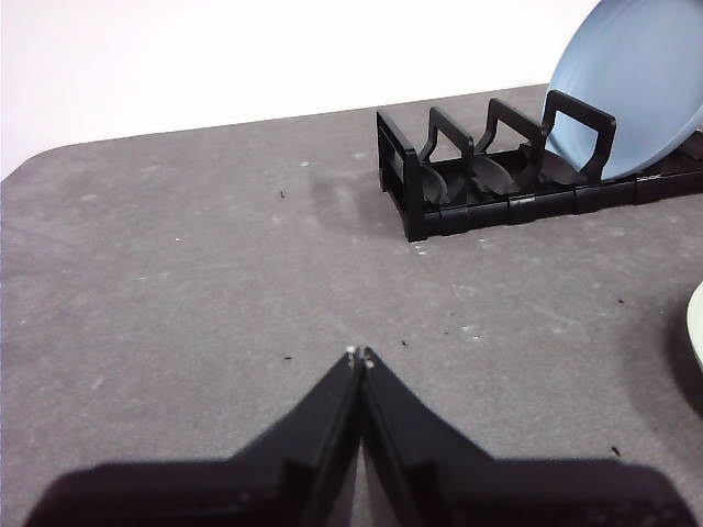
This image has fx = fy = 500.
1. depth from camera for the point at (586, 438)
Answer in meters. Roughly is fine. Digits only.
0.25
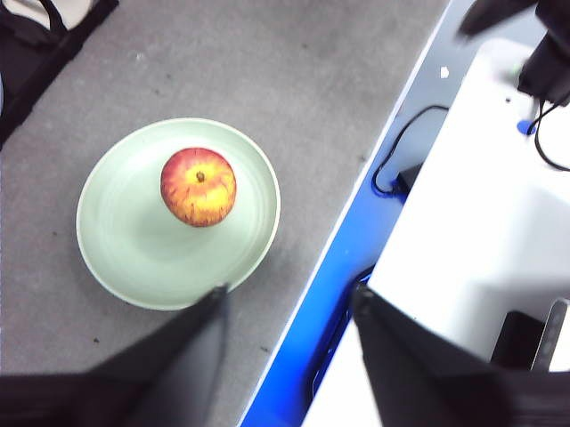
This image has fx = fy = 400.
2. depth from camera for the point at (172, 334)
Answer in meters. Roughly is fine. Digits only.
0.09
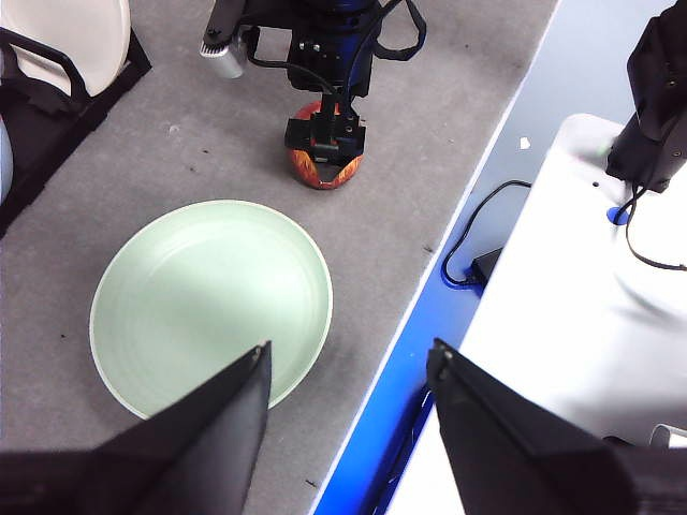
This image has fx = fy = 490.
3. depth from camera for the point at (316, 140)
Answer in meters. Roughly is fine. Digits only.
0.39
